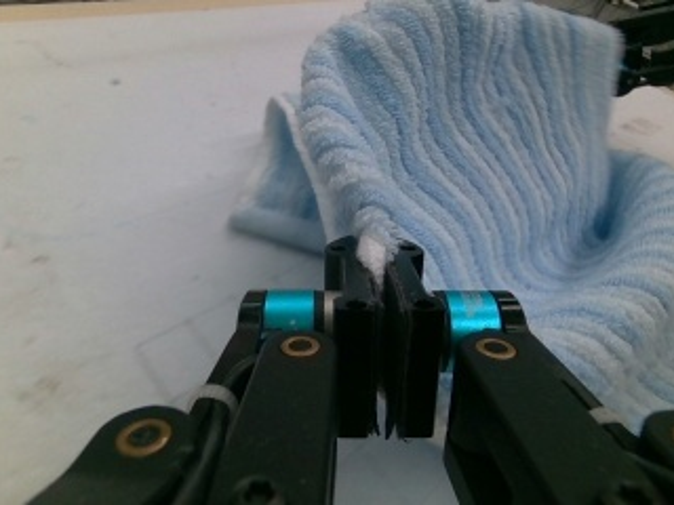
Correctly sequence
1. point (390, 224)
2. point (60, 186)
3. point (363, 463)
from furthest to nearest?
1. point (60, 186)
2. point (363, 463)
3. point (390, 224)

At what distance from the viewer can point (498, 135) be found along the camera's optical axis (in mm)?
181

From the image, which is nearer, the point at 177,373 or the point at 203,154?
the point at 177,373

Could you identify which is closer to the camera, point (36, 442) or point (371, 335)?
point (371, 335)

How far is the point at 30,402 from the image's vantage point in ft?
0.44

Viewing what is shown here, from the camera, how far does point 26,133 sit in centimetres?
21.6

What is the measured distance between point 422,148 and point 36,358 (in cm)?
14.9

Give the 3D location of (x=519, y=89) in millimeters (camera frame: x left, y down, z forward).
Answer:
(-72, -65, 183)

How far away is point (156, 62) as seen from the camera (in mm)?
294

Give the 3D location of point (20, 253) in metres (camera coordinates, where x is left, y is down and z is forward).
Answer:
(0.120, 0.000, 0.168)

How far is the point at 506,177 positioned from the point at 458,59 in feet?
0.16

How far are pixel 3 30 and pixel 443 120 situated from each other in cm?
28.6

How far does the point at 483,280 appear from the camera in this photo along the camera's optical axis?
0.577ft

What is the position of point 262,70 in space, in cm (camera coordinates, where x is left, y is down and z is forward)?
(5.3, -12.8, 32.0)

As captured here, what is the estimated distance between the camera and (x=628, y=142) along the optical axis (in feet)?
1.25

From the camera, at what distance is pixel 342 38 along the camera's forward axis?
0.499 ft

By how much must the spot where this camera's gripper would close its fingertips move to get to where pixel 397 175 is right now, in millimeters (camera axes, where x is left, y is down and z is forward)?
(-15, -35, 51)

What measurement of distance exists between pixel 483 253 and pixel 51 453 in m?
0.16

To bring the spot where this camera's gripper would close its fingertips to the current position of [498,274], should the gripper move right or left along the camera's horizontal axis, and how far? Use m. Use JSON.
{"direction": "right", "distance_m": 0.056}

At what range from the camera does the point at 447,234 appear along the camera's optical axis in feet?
0.56

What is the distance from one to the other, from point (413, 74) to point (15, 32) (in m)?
0.27

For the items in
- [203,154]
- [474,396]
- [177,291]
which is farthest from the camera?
[203,154]

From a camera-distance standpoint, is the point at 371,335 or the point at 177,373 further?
the point at 177,373

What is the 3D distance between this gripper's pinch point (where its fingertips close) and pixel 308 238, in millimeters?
93

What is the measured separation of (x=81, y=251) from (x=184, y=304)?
1.87 inches

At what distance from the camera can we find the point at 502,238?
18.0 centimetres

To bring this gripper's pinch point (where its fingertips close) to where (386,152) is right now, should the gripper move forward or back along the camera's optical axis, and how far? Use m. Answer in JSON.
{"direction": "forward", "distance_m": 0.048}
